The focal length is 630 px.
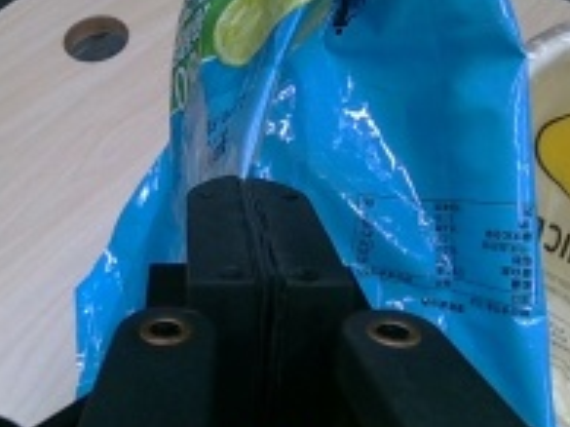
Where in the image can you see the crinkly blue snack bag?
(390,144)

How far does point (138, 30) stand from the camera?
46.0 cm

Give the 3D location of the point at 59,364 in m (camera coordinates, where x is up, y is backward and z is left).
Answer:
(-0.081, -0.325, 0.120)

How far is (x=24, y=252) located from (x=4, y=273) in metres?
0.017

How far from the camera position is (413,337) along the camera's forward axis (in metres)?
0.077

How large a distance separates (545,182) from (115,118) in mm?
258

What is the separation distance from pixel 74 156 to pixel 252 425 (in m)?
0.344

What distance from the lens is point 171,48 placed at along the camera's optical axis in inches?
17.77

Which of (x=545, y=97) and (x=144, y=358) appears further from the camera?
(x=545, y=97)

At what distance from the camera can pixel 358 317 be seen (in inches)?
3.11

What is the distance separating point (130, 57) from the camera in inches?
17.54

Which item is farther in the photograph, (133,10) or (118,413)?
(133,10)

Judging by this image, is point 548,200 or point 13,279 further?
point 13,279

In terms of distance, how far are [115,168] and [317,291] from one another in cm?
33.4

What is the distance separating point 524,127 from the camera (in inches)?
4.99

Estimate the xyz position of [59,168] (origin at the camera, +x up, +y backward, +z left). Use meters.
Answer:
(0.029, -0.391, 0.145)

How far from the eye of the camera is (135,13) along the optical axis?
46.9 centimetres

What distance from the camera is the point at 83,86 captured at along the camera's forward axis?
429 millimetres
